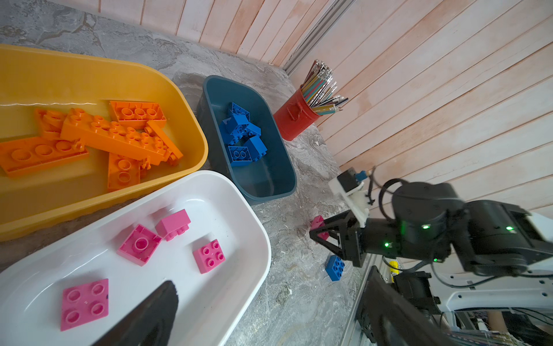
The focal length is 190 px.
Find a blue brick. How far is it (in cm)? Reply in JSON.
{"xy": [256, 147], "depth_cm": 41.1}
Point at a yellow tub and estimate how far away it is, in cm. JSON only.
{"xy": [47, 80], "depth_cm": 21.6}
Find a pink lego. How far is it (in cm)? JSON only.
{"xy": [85, 305], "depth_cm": 17.7}
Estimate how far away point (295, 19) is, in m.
0.645
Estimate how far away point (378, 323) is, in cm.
8.3
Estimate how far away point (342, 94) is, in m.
0.745
